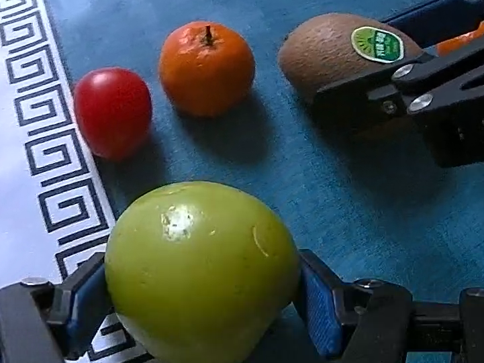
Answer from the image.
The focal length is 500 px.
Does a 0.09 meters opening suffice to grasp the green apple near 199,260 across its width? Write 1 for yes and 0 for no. 1
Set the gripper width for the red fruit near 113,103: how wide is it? about 2.9 centimeters
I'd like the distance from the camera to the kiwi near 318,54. about 18.9 centimeters
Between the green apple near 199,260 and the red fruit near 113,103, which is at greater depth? the red fruit
